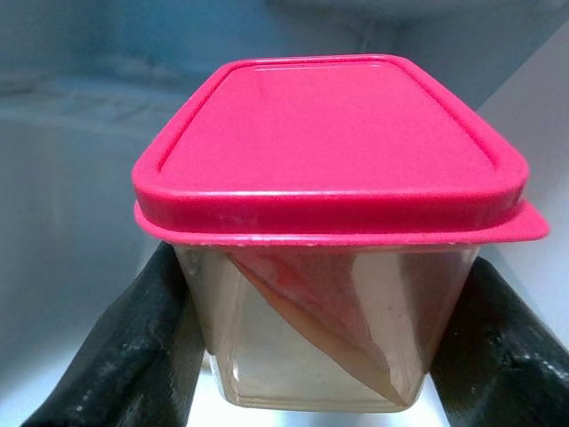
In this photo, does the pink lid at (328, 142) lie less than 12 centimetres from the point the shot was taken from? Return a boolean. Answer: True
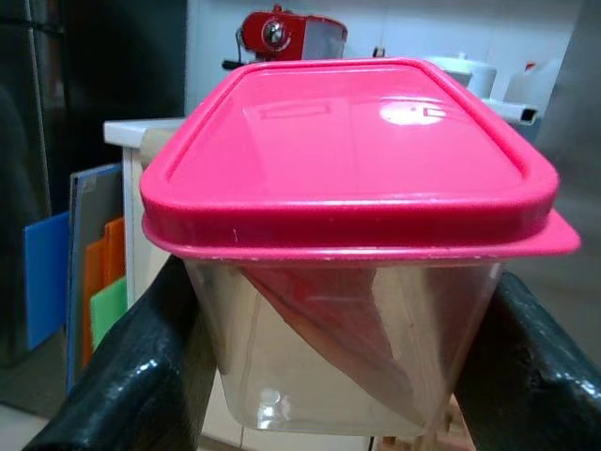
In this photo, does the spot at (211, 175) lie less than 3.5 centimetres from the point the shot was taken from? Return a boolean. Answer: False
